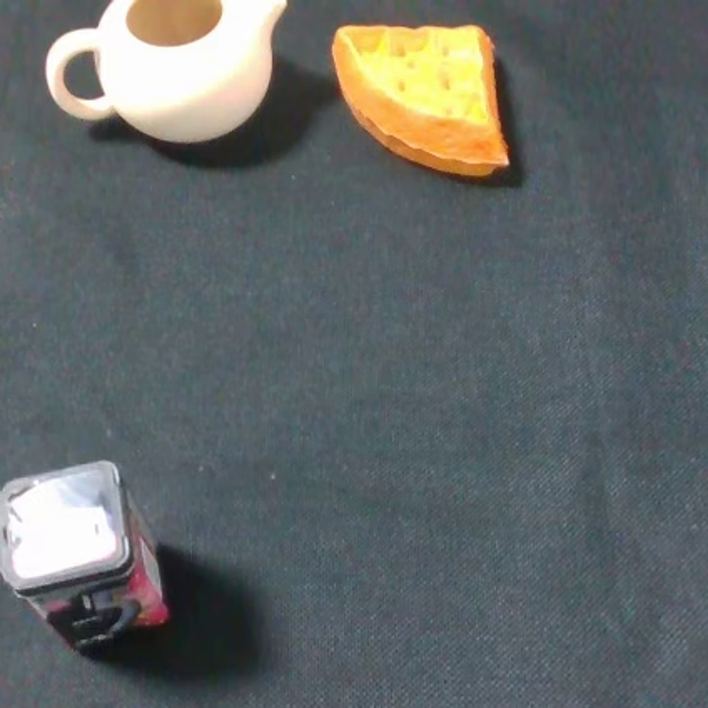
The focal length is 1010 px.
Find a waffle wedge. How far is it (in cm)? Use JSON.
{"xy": [423, 96], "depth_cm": 50.1}
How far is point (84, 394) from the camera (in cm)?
45.9
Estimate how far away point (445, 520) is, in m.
0.42
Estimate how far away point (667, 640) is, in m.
0.40
